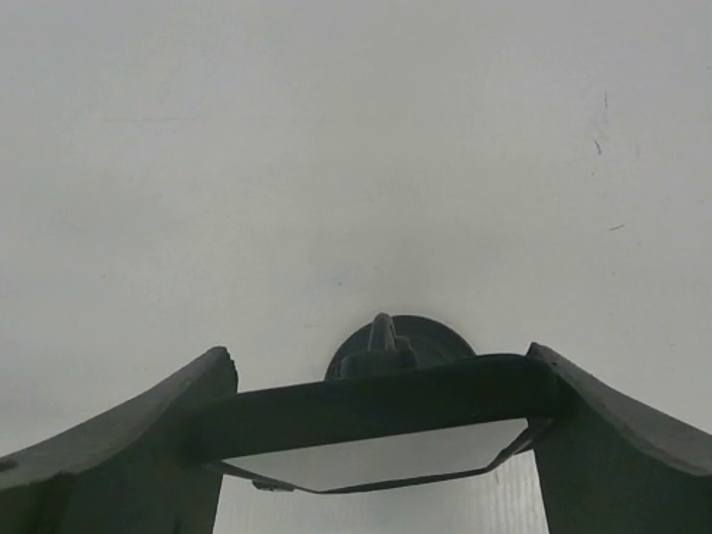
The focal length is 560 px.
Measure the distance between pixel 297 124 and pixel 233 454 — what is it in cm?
39.1

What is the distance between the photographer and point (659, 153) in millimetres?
418

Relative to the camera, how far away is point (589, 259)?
396mm

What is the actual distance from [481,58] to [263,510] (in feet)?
1.267

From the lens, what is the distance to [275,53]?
496mm

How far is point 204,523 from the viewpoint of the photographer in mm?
119

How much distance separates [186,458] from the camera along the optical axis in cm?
10.9

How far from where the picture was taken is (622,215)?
0.405m

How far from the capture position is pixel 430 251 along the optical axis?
0.415 metres

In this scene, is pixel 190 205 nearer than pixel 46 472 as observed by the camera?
No

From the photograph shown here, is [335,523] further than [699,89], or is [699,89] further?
[699,89]

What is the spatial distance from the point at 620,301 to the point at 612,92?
0.174 metres

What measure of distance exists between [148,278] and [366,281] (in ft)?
0.547

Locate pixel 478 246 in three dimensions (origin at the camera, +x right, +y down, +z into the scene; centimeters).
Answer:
(9.0, -1.5, 41.1)

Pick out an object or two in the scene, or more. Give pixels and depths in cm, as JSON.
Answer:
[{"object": "phone", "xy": [377, 403], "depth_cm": 10.7}]

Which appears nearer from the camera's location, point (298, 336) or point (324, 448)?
point (324, 448)

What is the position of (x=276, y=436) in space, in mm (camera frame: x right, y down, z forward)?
(-15, 33, 108)

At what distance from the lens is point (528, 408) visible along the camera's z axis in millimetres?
106
